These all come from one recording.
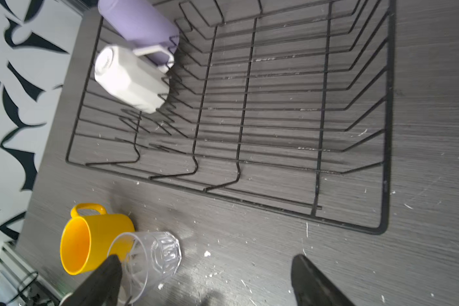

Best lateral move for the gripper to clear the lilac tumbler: right.
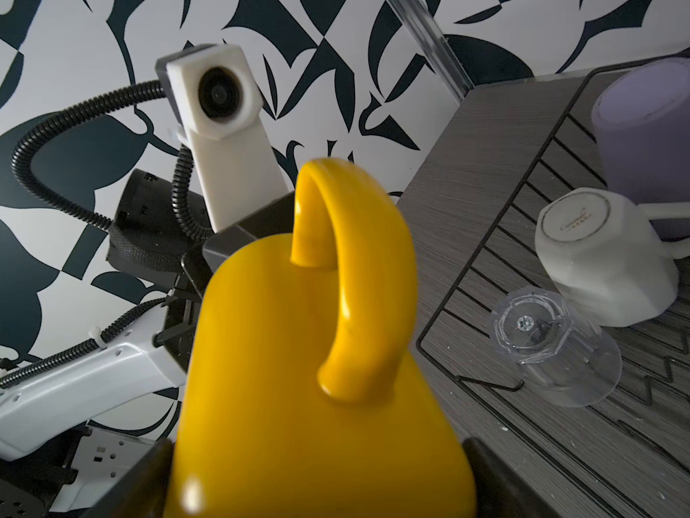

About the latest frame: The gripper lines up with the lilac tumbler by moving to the right.
